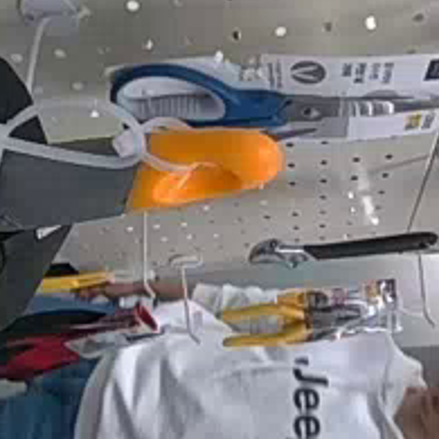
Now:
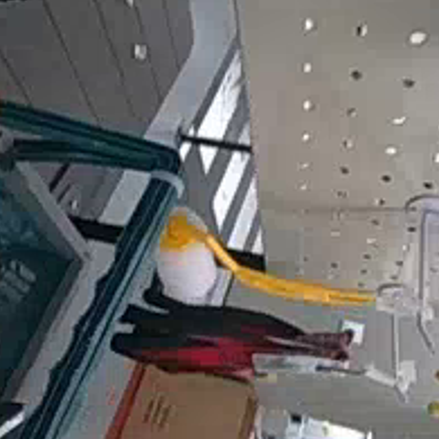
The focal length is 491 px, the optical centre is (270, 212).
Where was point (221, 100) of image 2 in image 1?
hidden
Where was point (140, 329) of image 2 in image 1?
out of view
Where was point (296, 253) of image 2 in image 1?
[89, 253]
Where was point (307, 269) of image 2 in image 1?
[107, 263]
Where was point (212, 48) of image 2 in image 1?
hidden
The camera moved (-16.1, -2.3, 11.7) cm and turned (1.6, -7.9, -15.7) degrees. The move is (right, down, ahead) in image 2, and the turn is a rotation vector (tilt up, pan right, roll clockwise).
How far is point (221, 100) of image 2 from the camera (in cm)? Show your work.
In image 1: hidden, so can't triangulate
Depth ≈ 335.5 cm
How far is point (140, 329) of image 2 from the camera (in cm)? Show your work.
In image 1: out of view, so can't triangulate
Depth ≈ 45.3 cm
